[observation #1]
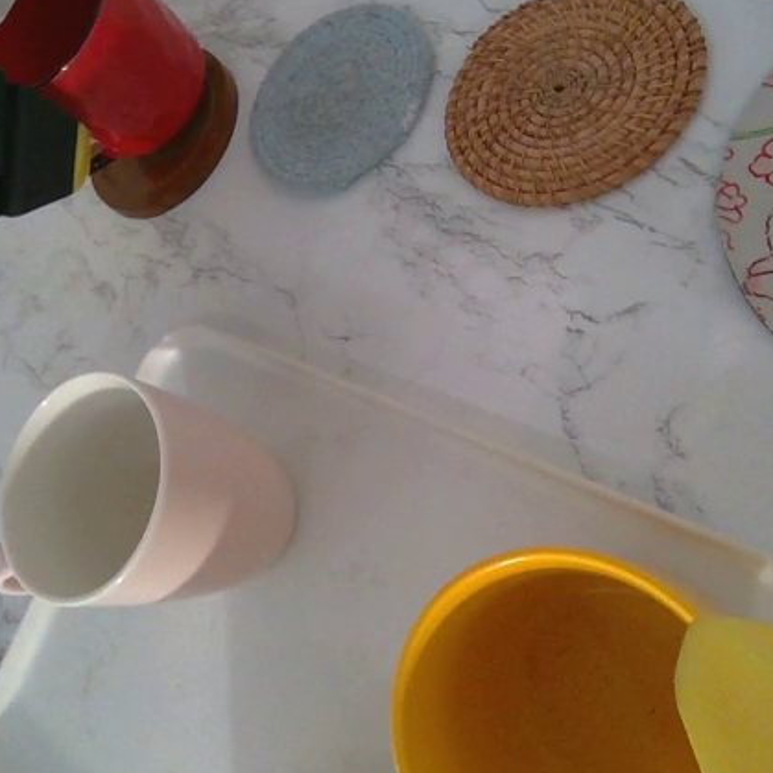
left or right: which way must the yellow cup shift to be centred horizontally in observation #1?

Left.

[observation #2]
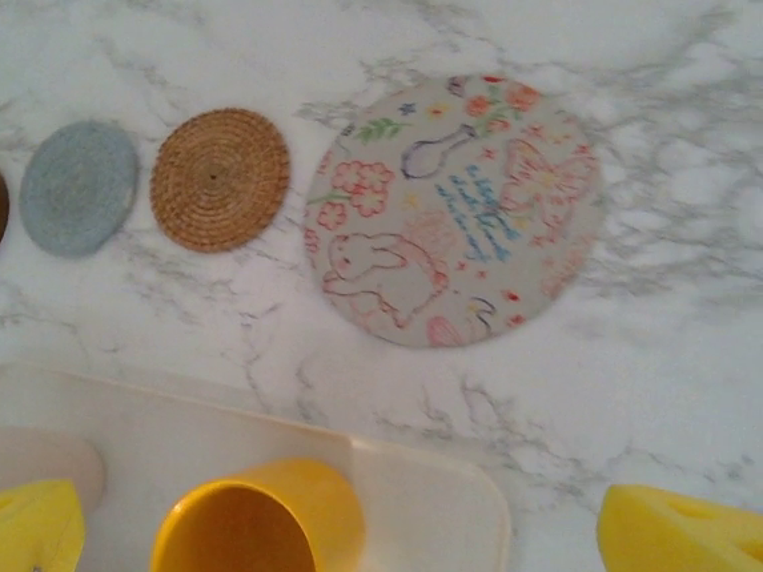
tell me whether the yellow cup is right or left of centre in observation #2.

Left.

